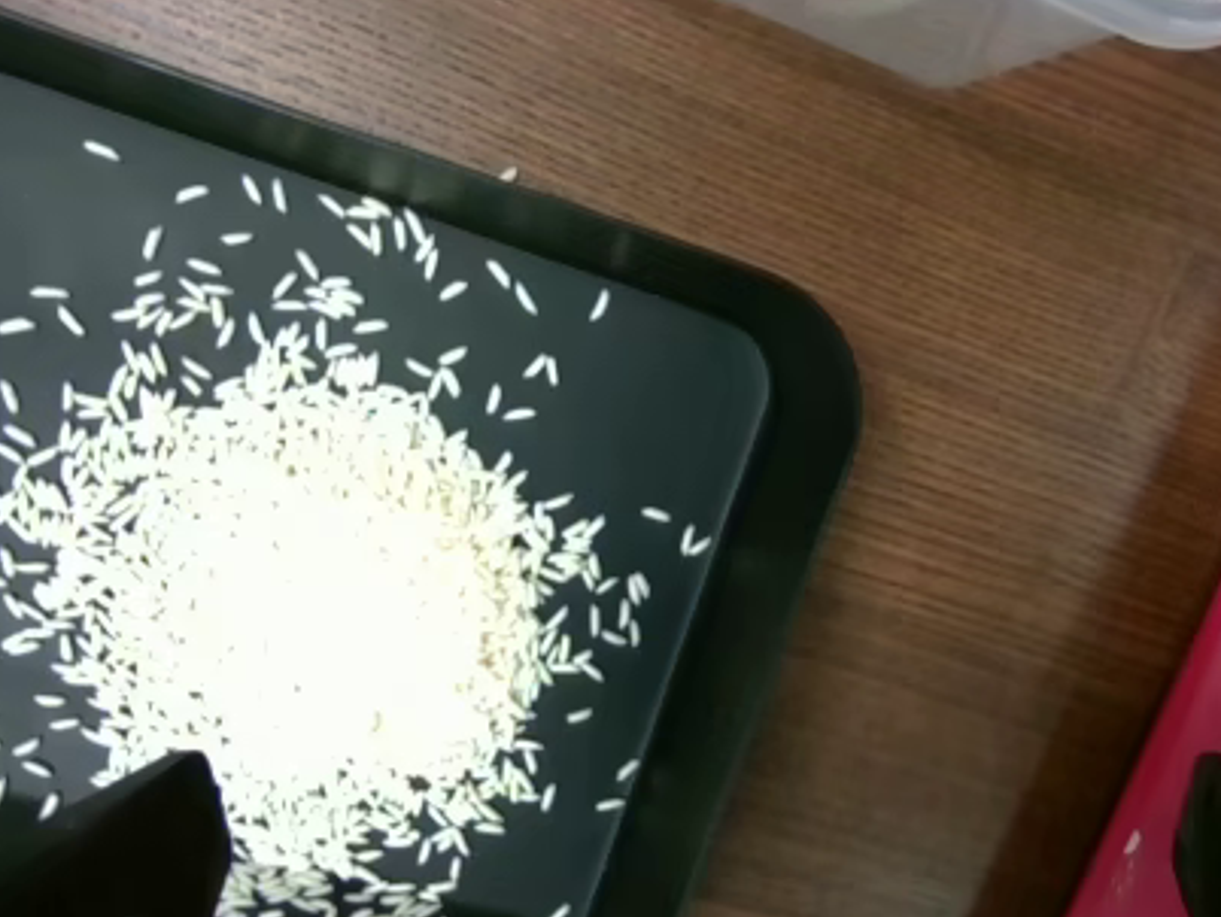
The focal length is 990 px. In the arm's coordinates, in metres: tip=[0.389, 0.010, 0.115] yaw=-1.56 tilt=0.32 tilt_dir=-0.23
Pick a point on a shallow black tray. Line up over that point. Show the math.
Shallow black tray: at (800, 402)
Where the gripper would land: (659, 526)
Error right in the image ≈ 0.029 m
Error up in the image ≈ 0.027 m
Image right, in the arm's axes = (cos(yaw), sin(yaw)) = (cos(-1.56), sin(-1.56)) = (0.011, -1.000)
Image up, in the arm's axes = (-sin(yaw), cos(yaw)) = (1.000, 0.011)
Move = error right · image right + error up · image up = 0.029 · (0.011, -1.000) + 0.027 · (1.000, 0.011) = (0.027, -0.029) m
New position = tip + move = (0.389, 0.010) + (0.027, -0.029) = (0.416, -0.019) m
Length of the move = √(0.027² + (-0.029)²) = 0.040 m
Lined up to begin with (within 0.02 m)? 0.040 ≥ 0.02, so no
